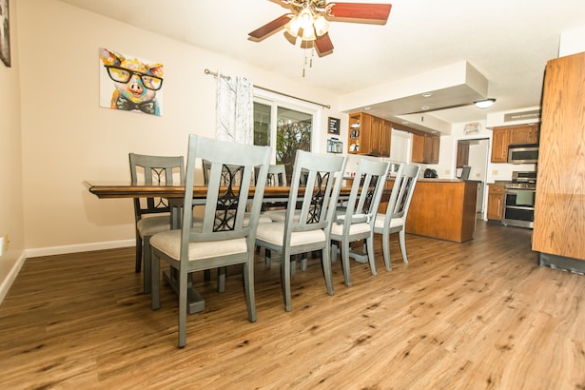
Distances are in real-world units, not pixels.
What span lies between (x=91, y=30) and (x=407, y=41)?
3.36 metres

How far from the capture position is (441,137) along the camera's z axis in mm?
7175

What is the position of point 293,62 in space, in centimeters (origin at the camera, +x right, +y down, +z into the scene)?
(2, -188, 379)

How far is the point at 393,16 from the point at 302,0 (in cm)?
123

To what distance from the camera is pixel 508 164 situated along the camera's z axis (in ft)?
19.3

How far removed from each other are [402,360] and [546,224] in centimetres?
252

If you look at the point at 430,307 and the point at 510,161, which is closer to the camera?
the point at 430,307

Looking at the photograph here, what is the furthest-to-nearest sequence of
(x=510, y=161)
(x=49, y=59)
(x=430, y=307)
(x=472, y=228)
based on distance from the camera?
(x=510, y=161) > (x=472, y=228) > (x=49, y=59) > (x=430, y=307)

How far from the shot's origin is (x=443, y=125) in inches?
263

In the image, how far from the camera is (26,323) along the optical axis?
4.78 feet

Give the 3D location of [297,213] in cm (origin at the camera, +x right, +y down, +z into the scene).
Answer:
(5, 19, 280)

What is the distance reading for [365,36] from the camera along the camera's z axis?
301 cm

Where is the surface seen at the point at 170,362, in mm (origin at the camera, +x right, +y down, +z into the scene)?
(-532, 734, 1191)

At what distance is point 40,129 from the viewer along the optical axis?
8.30ft

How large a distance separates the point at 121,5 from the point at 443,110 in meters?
5.89

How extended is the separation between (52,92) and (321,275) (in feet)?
9.95

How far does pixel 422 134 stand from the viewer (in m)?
6.68

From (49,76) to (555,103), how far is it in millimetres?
4861

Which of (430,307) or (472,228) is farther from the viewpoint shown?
(472,228)

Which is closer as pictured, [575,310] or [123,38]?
[575,310]

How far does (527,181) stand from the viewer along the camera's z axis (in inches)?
206

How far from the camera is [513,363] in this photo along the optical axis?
1.26 m

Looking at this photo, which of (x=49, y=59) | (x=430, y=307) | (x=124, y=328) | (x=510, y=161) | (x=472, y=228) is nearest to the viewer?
(x=124, y=328)
